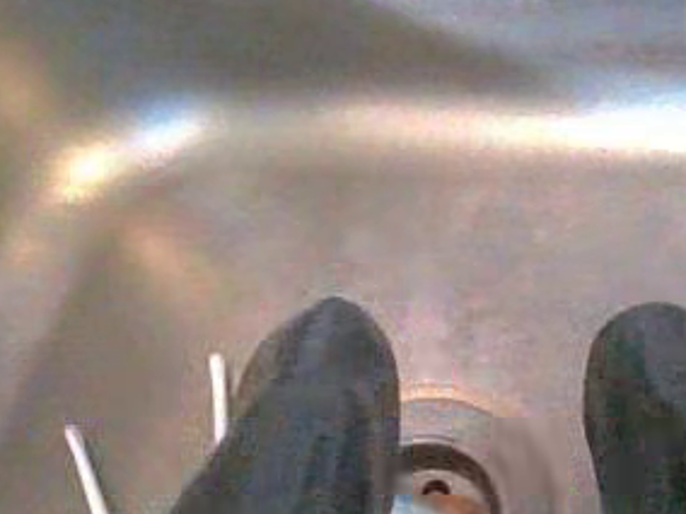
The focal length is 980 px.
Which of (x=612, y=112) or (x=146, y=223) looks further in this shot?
(x=146, y=223)

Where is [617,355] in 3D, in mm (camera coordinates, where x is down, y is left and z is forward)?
(9, -25, 88)

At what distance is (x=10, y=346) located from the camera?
0.364 m

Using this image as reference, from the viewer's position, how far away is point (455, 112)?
344mm

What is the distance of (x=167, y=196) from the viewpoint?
1.260 ft

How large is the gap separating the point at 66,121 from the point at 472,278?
0.164 metres

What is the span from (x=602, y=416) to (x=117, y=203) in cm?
32.0

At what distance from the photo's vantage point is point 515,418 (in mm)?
298

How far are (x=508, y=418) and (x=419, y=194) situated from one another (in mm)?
92

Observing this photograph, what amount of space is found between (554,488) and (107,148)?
0.699 feet

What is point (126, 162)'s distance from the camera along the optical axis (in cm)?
38.4

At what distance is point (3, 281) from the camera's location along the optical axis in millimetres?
371

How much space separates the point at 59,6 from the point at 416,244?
0.486 feet

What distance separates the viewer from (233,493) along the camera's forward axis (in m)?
0.067

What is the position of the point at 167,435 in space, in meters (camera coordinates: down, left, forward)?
(0.061, 0.059, 0.335)

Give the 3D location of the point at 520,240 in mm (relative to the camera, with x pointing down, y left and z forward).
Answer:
(-6, -61, 329)

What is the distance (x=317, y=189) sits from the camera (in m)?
0.366

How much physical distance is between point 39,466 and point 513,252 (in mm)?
179

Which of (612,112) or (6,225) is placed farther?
(6,225)

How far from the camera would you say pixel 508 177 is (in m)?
0.339
